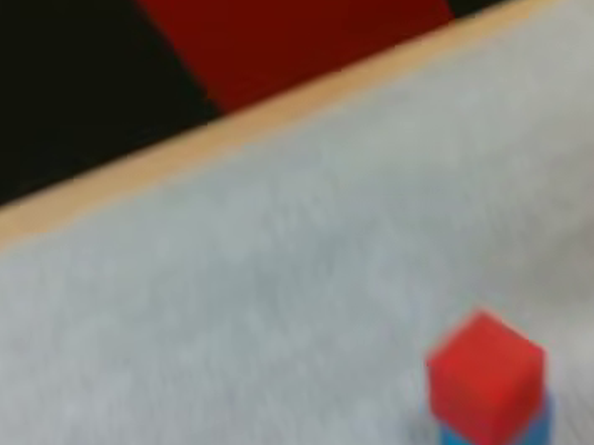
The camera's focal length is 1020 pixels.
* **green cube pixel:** no green cube in this image
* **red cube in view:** yes
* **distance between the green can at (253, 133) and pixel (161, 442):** no green can in view
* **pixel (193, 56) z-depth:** 1.06 metres
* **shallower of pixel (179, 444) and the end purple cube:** not in view
